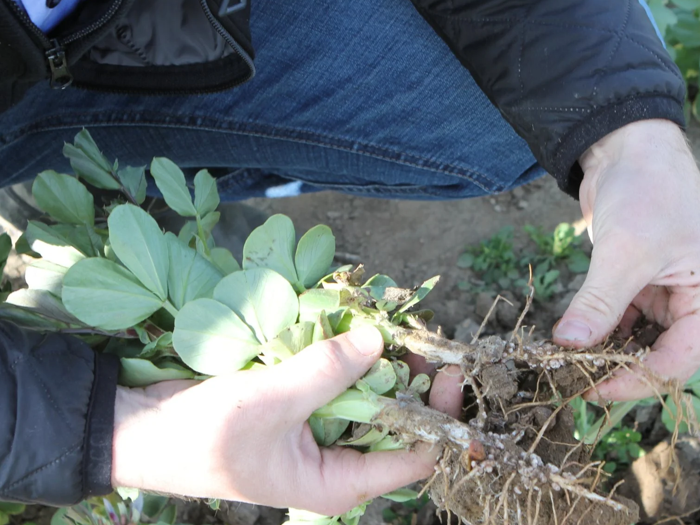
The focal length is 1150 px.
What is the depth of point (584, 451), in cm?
70.3
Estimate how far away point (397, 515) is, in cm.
88.5
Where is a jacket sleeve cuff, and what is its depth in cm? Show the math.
Pixel: (101, 428)
Edges: (94, 496), (106, 354)
Span in pixels = √((106 − 94)² + (496 − 354)²) = 143 px
Actual span ≈ 7.8 cm
Depth = focal length × actual span ÷ span in pixels = 1150 × 7.8 ÷ 143 = 62.7 cm
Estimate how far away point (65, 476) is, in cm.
62.3
